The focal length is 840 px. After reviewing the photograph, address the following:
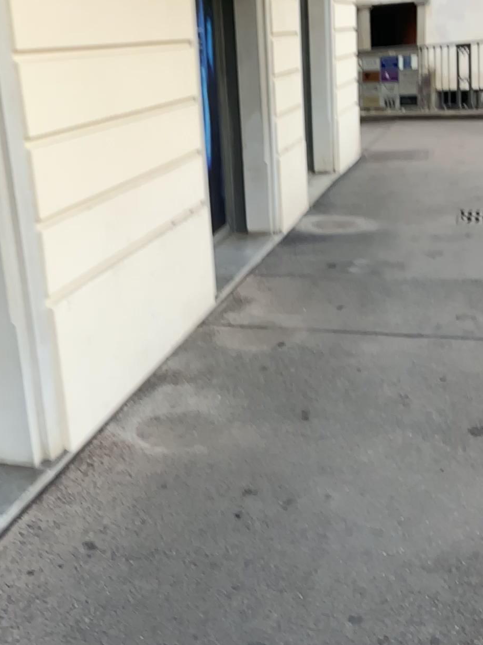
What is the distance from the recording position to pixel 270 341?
4022 millimetres

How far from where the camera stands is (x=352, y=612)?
86.0 inches

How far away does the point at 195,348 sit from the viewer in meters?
3.98

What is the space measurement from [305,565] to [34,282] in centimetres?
128

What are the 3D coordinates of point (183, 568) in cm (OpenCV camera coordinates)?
(-16, 68, 237)

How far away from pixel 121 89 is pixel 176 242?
0.92 meters

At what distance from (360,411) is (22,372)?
1267mm

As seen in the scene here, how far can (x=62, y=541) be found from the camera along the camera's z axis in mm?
2522

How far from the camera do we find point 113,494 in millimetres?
2766

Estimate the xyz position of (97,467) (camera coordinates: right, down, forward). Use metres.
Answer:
(-0.50, 0.50, 2.95)

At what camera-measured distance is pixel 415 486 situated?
2.72 m

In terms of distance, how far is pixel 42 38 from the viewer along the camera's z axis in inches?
108

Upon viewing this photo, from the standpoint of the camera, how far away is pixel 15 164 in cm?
269

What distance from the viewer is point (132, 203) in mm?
3554

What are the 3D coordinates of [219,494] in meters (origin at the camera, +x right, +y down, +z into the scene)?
(-0.07, 0.55, 2.74)
